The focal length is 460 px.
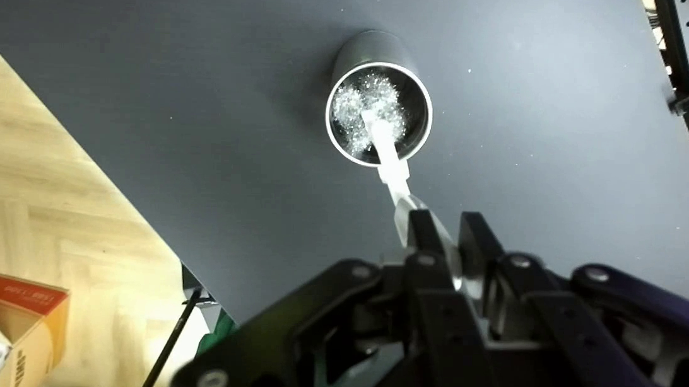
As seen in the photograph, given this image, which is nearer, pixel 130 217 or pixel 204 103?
pixel 204 103

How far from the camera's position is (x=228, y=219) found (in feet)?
2.187

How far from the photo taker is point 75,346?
169.5cm

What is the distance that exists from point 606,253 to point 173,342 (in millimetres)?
1114

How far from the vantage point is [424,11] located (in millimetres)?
548

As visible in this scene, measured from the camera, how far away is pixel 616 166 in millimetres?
616

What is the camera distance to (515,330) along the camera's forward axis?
111mm

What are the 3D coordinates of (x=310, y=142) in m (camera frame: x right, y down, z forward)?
(-0.045, -0.068, 0.616)

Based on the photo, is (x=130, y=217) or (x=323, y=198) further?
(x=130, y=217)

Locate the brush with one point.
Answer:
(392, 168)

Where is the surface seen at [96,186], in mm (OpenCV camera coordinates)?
(-756, -20, 1448)

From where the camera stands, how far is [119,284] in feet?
5.209

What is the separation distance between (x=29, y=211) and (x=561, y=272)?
5.029 feet

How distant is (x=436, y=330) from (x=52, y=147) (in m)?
1.583

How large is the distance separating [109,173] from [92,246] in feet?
3.400

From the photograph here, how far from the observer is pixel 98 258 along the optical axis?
5.085 ft

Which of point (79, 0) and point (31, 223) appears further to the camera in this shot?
point (31, 223)

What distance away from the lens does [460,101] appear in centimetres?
58.8
